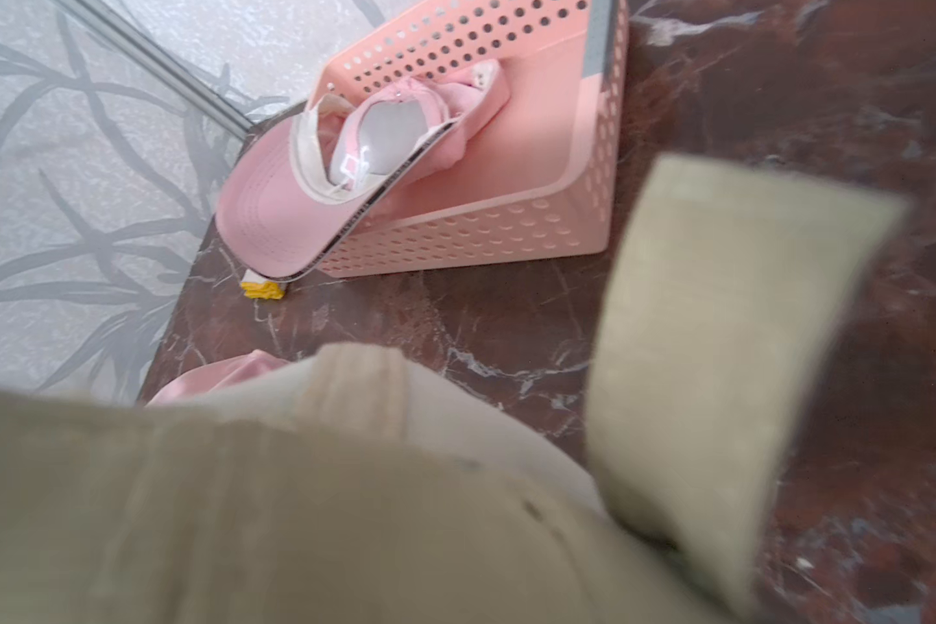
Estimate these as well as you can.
The cap seen at (272, 548) is the target. How far do I shift sideways and vertically to align? Roughly is fine. Say it as you would aloud.

Left by eighteen millimetres / up by thirty-five millimetres.

The basket seen at (473, 230): left or right of the hand?

Right.

Tell me the distance from the camera to the cap seen at (272, 548). Roughly is fine. Say it as you would aloud.

Fifty-seven millimetres.

